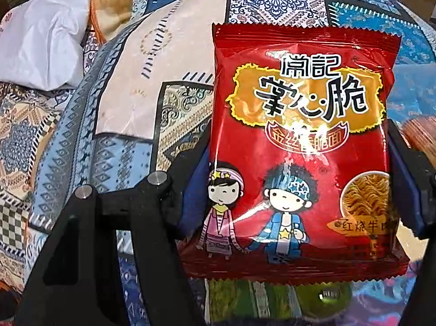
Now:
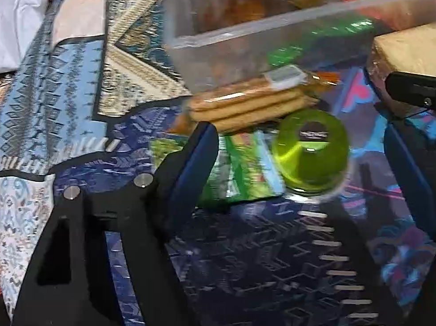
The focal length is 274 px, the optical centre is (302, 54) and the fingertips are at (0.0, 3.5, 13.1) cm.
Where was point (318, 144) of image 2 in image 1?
[331, 299]
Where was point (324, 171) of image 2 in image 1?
[330, 310]
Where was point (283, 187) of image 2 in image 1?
[300, 314]
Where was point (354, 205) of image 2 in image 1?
out of view
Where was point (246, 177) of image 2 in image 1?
[278, 307]
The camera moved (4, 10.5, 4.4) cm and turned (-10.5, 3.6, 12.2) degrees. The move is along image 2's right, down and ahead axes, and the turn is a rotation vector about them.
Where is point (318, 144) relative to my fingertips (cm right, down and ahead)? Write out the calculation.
Match in image 1: (331, 299)
Lens distortion: too large to triangulate
Depth by eye ≈ 13.2 cm
Right of the camera ≈ 0.8 cm
Down from the camera ≈ 4.6 cm
Offset = (right, down, depth) - fingertips = (0.8, 4.6, 13.2) - (0.0, 3.5, 13.1) = (0.8, 1.1, 0.1) cm
Between the fingers? maybe
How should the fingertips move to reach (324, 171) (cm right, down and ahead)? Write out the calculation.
Match in image 1: (330, 310)
Lens distortion: too large to triangulate
Depth by eye ≈ 13.3 cm
Right of the camera ≈ 1.1 cm
Down from the camera ≈ 6.1 cm
Offset = (right, down, depth) - fingertips = (1.1, 6.1, 13.3) - (0.0, 3.5, 13.1) = (1.1, 2.6, 0.2) cm
Between the fingers? no
